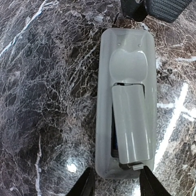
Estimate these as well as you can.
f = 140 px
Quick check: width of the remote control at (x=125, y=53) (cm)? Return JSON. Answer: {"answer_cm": 4.7}
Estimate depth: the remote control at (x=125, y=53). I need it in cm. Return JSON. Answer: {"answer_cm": 10.7}
